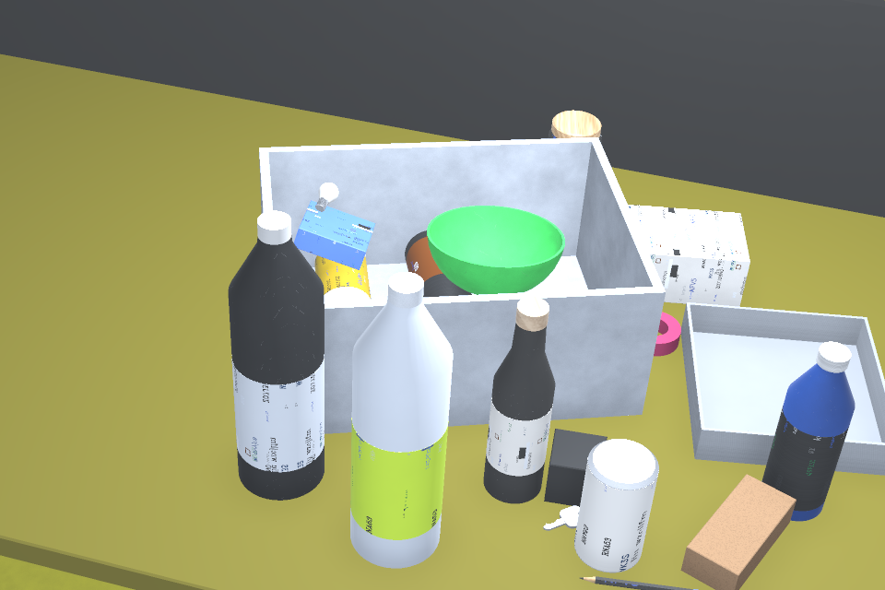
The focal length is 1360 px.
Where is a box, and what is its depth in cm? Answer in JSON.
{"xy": [738, 535], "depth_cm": 131.1}
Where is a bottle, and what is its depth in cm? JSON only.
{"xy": [277, 365], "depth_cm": 125.3}
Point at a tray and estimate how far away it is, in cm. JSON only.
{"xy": [758, 375], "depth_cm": 154.7}
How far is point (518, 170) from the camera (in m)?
1.619
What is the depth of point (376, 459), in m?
1.218
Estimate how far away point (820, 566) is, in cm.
133.1
